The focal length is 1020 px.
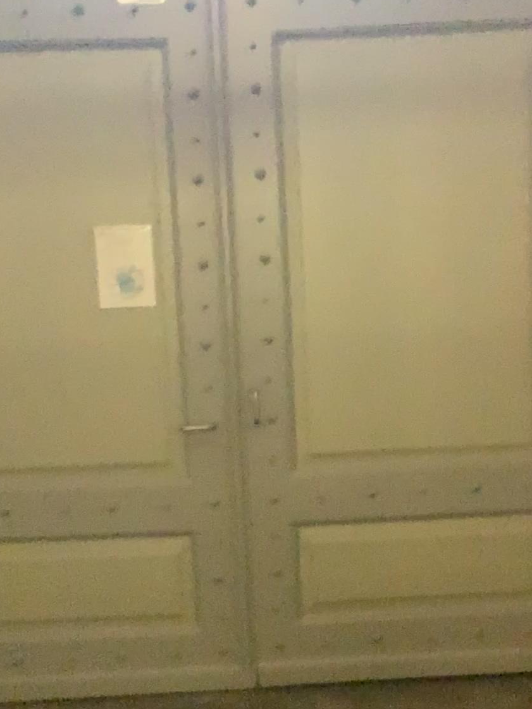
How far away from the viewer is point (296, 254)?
387cm

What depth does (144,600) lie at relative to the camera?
394 centimetres

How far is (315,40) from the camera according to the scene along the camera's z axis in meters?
3.83

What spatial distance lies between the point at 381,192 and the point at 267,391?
86 cm

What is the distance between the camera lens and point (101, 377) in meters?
3.90

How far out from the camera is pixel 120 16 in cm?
382

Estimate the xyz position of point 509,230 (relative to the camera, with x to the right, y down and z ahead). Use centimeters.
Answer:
(92, -47, 385)

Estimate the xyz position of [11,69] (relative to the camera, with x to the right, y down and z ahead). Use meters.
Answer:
(-0.93, -1.04, 3.85)

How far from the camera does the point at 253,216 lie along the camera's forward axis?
386cm

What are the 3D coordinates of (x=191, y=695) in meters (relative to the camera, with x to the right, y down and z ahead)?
(-0.29, 1.31, 3.86)

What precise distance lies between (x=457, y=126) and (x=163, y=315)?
51.5 inches

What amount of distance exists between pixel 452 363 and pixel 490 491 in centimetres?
52

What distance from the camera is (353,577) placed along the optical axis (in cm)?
392

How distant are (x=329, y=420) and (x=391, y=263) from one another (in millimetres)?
639

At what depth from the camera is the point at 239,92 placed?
382 cm

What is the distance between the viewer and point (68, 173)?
3.87m
